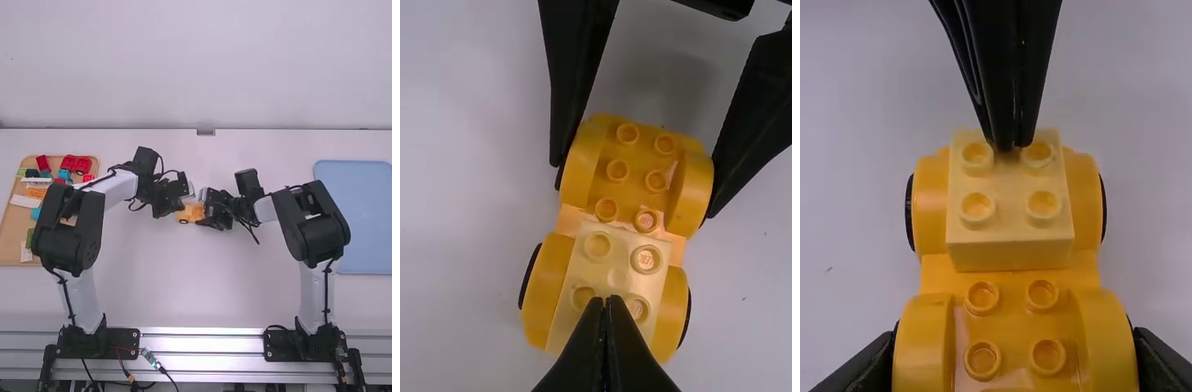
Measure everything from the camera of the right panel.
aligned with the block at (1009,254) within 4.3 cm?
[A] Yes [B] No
A
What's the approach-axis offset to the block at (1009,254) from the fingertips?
0.9 cm
